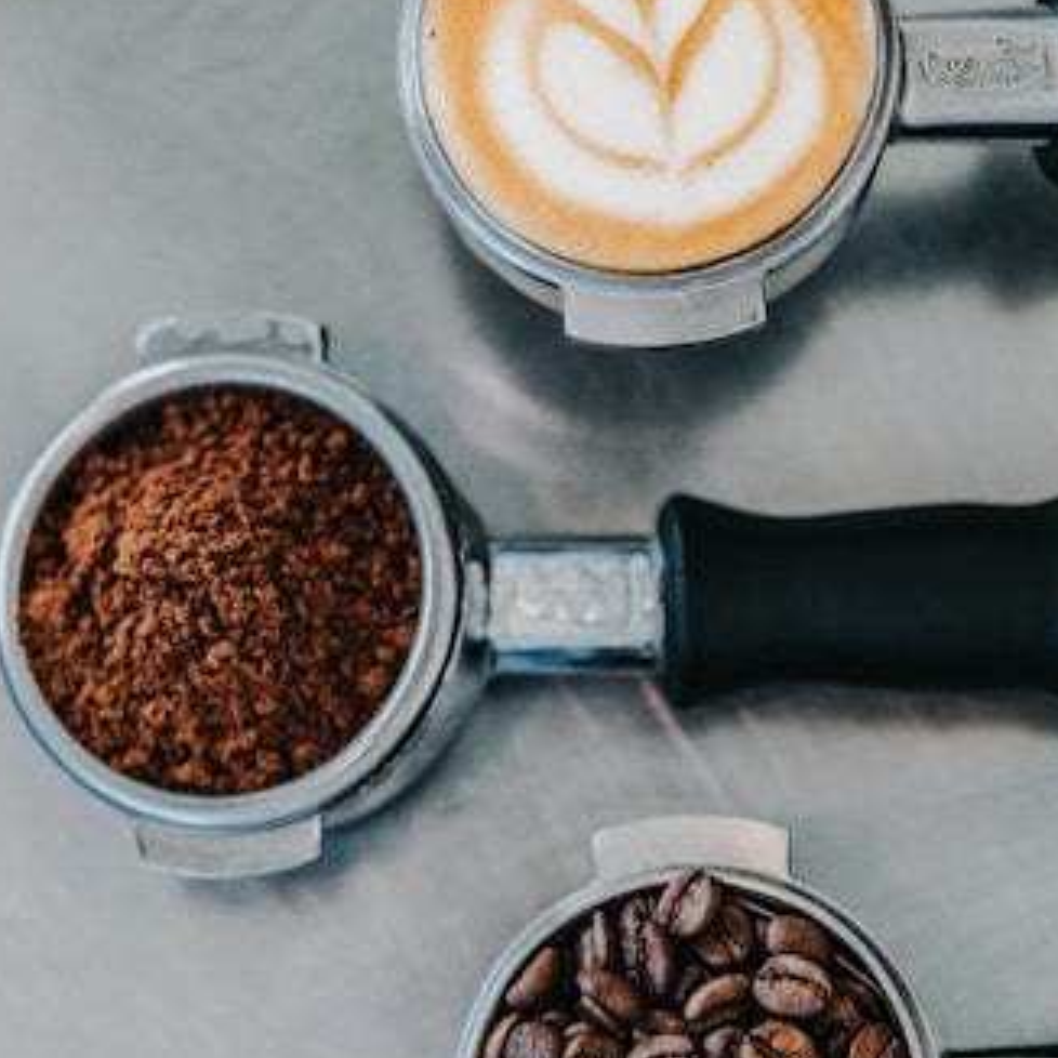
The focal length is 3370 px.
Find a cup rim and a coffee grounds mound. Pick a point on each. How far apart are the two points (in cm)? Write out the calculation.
Cup rim: pixel (410, 679), depth ≈ 47.5 cm
Coffee grounds mound: pixel (222, 592), depth ≈ 46.8 cm
Difference in the image plane ≈ 2.9 cm
Depth difference = 47.5 − 46.8 = 0.7 cm
Distance = √(difference in the image plane² + depth difference²) = √(2.9² + 0.7²) = 3.0 cm
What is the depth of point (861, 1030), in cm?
46.2
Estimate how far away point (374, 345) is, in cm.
51.7
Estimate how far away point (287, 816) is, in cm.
47.6
